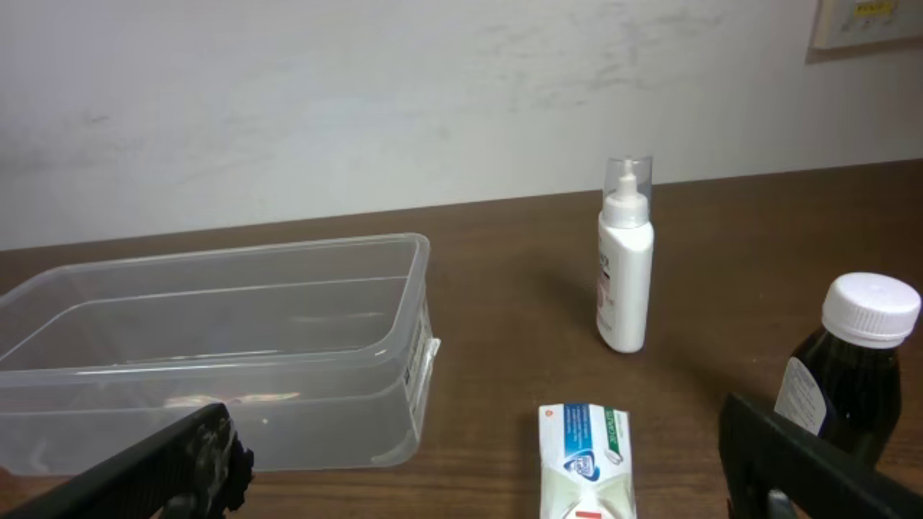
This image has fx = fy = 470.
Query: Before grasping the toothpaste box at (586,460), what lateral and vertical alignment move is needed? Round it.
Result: Right: 6 centimetres / down: 12 centimetres
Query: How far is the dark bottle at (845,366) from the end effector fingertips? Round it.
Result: 21 centimetres
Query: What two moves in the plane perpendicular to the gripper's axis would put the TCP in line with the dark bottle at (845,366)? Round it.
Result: Right: 17 centimetres / down: 6 centimetres
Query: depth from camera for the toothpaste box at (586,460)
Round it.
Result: 24 centimetres
